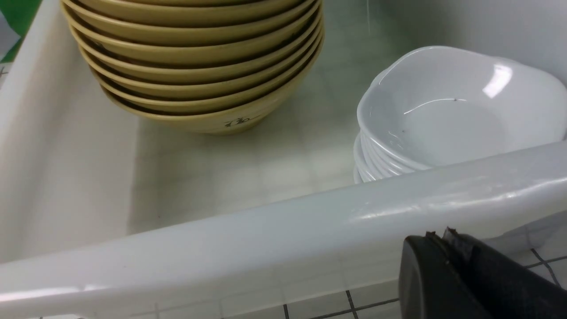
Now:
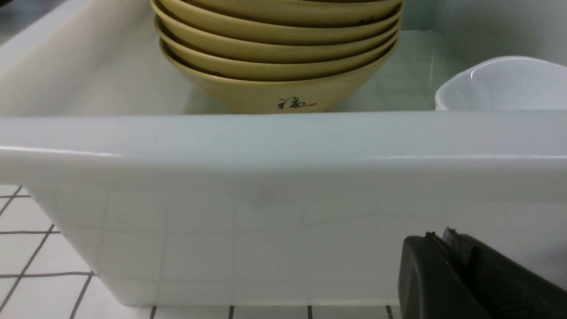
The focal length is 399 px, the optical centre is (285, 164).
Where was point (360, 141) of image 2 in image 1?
[280, 235]
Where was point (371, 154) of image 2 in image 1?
[289, 247]
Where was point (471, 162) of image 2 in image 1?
[362, 239]
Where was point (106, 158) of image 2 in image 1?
[91, 290]
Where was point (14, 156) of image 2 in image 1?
[21, 301]
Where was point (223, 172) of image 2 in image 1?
[182, 283]
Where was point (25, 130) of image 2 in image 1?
[20, 276]
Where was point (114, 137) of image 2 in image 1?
[92, 269]
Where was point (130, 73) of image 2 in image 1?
[82, 127]
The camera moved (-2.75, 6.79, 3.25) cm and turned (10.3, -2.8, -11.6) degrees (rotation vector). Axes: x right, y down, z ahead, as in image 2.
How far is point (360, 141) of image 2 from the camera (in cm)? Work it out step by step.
In image 1: (280, 235)
Lens distortion: small
Without the rotation = (280, 235) rotated by (-10.3, 2.8, 11.6) degrees = (277, 311)
Parallax in y = 311 − 141 = 170 px
Pixels from centre = 311 − 164 = 147 px
Depth = (focal length × move down − pixels from centre × move ahead) / parallax = (399 × 6.79 − 147 × 3.25) / 170 = (2709.21 − 477.75) / 170 = 2231.46 / 170 = 13.1 cm
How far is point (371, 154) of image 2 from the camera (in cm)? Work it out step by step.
In image 1: (289, 247)
Lens distortion: small
Without the rotation = (289, 247) rotated by (-10.3, 2.8, 11.6) degrees = (284, 326)
Parallax in y = 326 − 154 = 172 px
Pixels from centre = 326 − 164 = 162 px
Depth = (focal length × move down − pixels from centre × move ahead) / parallax = (399 × 6.79 − 162 × 3.25) / 172 = (2709.21 − 526.5) / 172 = 2182.71 / 172 = 12.7 cm
